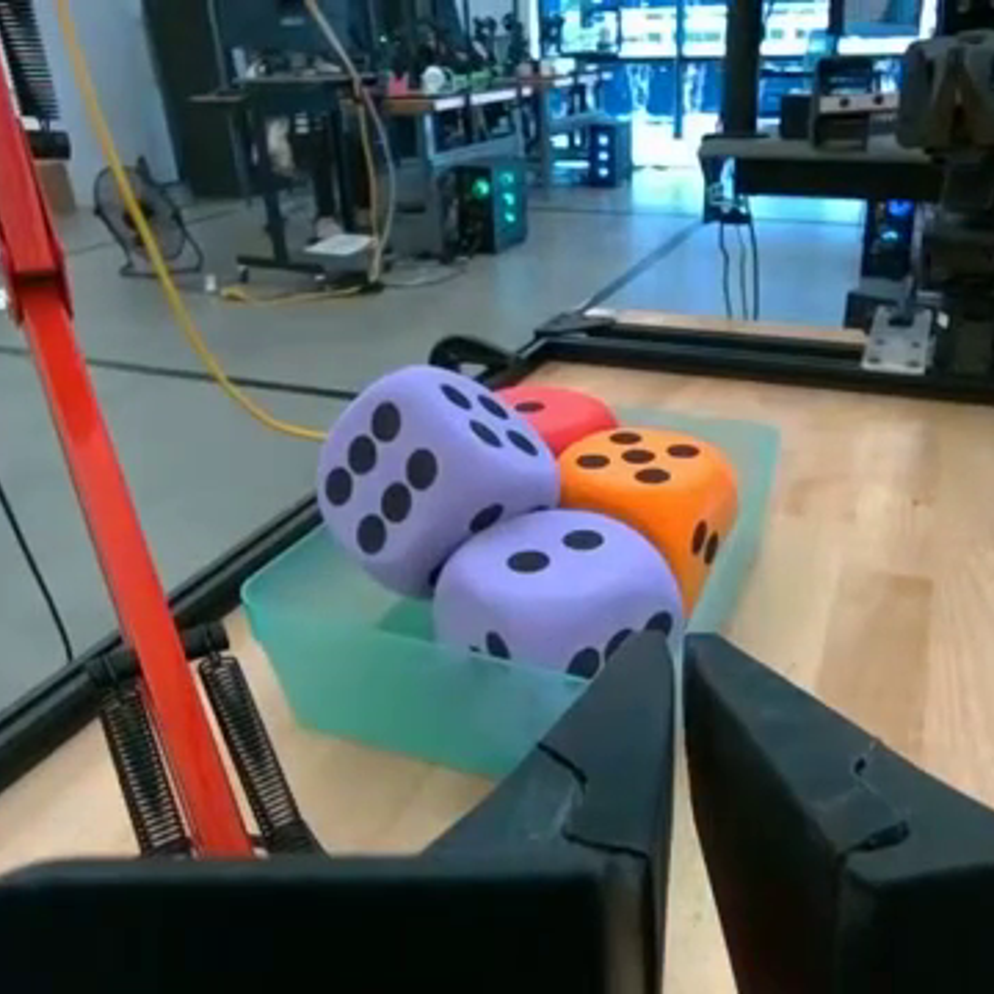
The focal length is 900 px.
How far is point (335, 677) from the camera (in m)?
0.376
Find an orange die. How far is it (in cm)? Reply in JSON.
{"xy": [641, 473], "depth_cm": 43.4}
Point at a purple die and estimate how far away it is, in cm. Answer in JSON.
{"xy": [437, 465], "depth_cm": 37.9}
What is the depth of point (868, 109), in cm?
109.1
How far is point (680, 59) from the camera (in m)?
4.732
